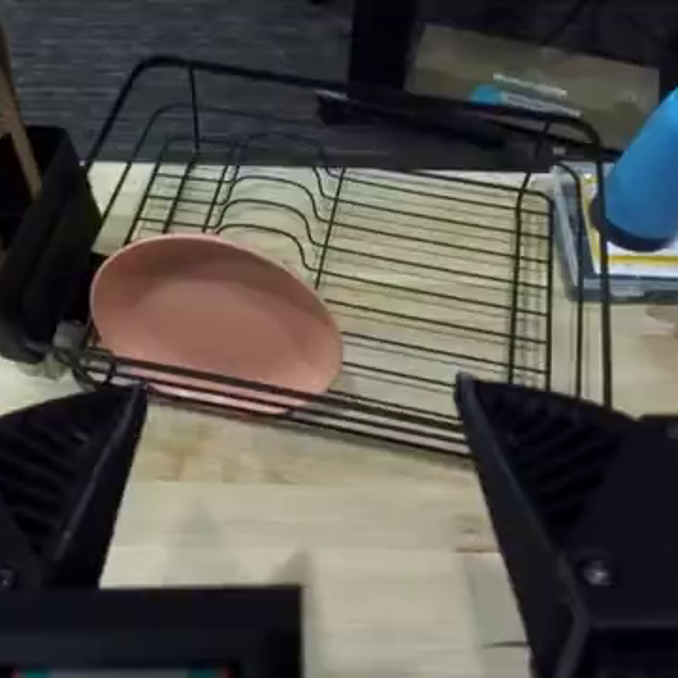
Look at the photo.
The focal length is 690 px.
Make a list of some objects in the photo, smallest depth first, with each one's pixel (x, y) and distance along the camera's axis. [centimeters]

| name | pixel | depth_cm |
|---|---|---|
| pink oval plate | [211, 304] | 47.1 |
| black wire dish rack | [432, 264] | 61.1 |

